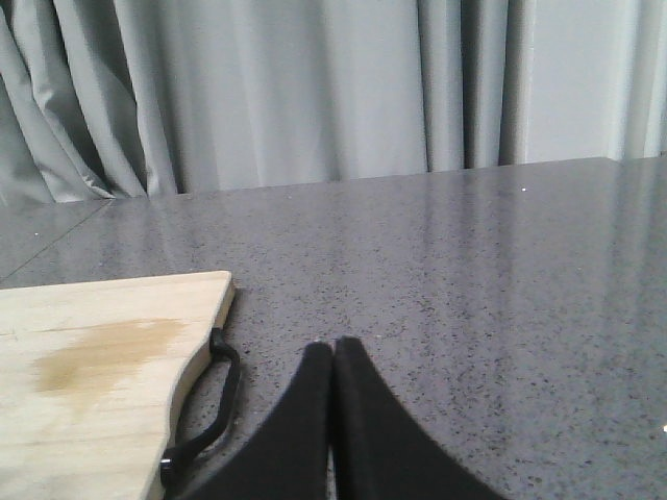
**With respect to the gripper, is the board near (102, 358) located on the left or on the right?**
I'm going with left.

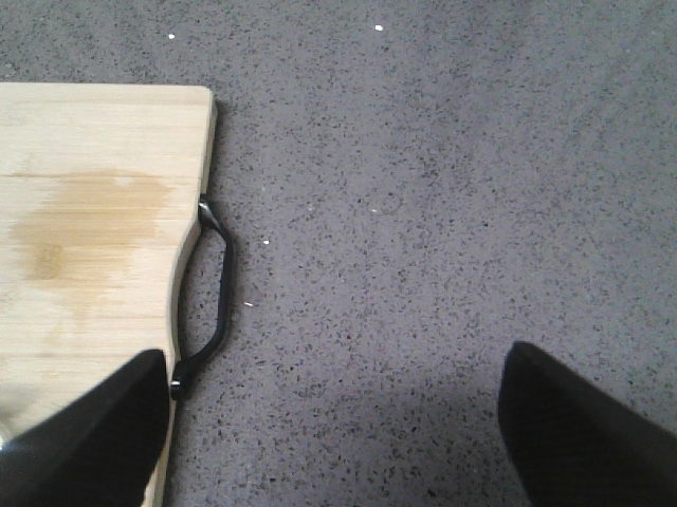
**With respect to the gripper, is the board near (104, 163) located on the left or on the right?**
I'm going with left.

